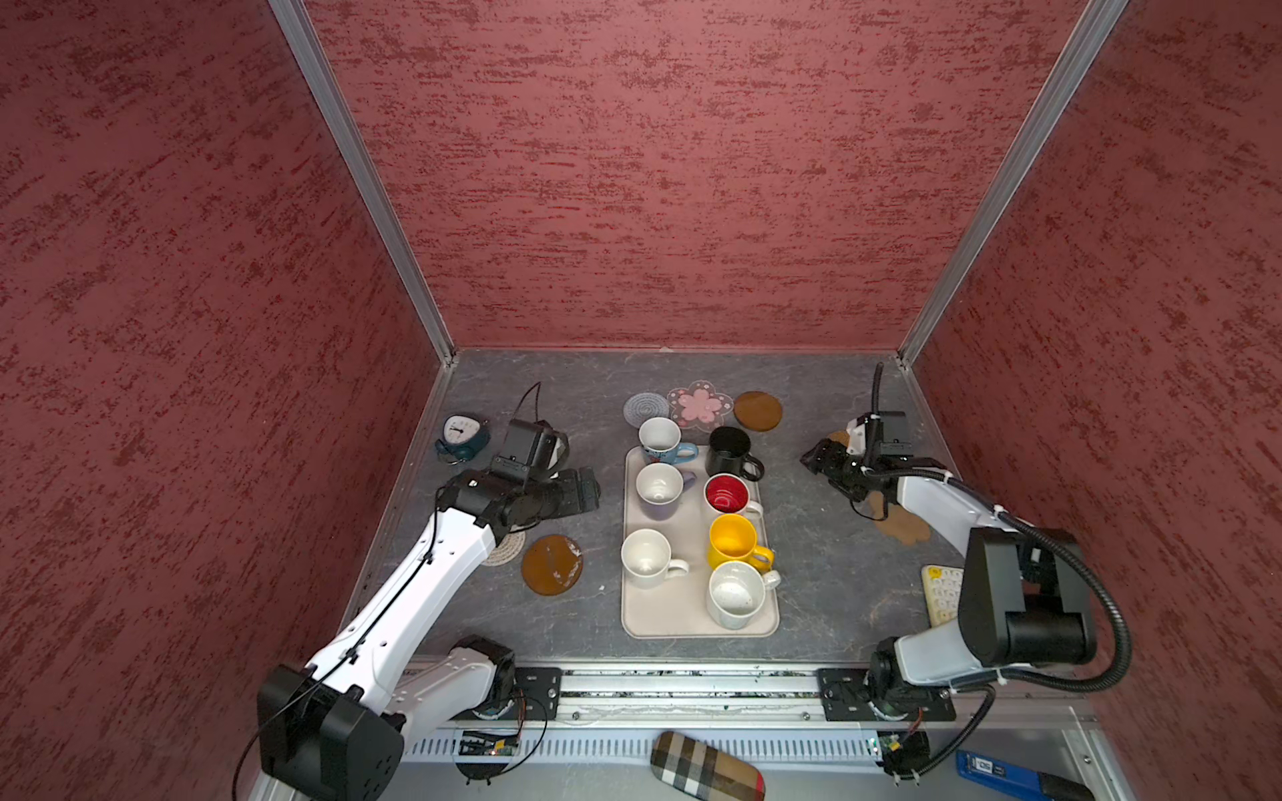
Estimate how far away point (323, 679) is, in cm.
39.5
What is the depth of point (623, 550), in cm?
80.6
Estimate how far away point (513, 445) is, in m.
0.605
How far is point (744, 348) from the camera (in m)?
1.261
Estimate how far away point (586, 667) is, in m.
1.125
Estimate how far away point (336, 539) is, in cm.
86.1
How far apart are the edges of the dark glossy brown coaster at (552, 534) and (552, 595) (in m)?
0.109
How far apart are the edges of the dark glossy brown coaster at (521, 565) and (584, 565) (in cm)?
11.9
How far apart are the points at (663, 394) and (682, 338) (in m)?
0.180
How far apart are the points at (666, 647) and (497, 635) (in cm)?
28.5
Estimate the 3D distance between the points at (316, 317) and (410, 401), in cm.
34.8
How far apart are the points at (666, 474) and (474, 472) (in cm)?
43.9
